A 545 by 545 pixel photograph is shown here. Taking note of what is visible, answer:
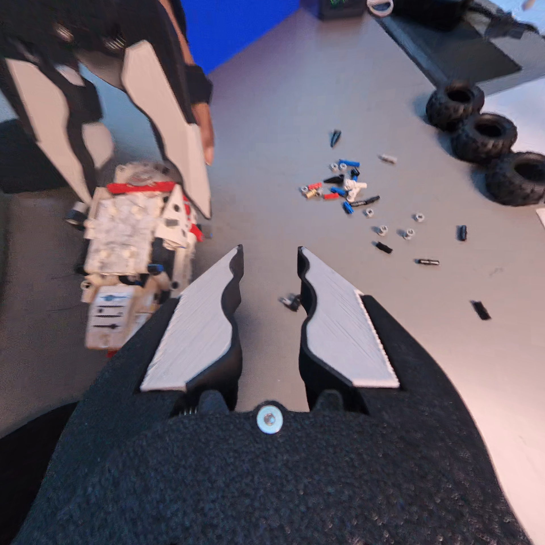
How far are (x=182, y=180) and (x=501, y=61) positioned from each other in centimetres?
46.0

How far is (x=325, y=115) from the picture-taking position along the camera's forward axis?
11.87 inches

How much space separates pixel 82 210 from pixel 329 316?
0.584 ft

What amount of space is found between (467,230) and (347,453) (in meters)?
0.261

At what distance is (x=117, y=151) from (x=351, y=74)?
346mm

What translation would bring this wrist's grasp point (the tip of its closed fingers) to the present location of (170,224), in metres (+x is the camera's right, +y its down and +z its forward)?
(-0.069, -0.018, 0.002)

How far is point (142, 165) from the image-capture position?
19.2 centimetres

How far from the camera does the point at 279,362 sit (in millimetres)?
194

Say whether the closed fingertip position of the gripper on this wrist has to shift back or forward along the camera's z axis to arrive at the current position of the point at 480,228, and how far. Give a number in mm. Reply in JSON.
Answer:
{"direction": "forward", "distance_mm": 71}

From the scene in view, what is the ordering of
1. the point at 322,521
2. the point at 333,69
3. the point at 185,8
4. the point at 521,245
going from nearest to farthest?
1. the point at 322,521
2. the point at 521,245
3. the point at 185,8
4. the point at 333,69

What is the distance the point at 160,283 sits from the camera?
15.2cm

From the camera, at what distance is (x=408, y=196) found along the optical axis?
245 mm

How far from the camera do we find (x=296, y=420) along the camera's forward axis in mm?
51

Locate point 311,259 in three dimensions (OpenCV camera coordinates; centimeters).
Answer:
(2.1, -0.7, 12.0)

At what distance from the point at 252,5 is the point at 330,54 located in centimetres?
13.6

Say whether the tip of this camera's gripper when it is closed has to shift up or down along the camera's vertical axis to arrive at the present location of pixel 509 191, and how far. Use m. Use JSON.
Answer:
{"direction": "up", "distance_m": 0.062}

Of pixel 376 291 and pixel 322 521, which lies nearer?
pixel 322 521

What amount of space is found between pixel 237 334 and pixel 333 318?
3.5 centimetres

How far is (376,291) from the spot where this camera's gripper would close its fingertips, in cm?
11.6

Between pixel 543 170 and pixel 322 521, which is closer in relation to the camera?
pixel 322 521

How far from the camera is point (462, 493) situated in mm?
42

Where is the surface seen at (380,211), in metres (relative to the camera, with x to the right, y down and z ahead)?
(0.114, -0.064, 0.241)

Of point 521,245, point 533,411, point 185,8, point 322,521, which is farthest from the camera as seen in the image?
point 185,8

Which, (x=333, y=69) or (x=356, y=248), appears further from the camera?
(x=333, y=69)

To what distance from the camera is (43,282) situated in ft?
0.799

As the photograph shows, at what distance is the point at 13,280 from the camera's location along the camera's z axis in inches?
9.74

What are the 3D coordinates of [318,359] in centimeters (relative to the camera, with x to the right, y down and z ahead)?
(1.4, 2.6, 6.9)
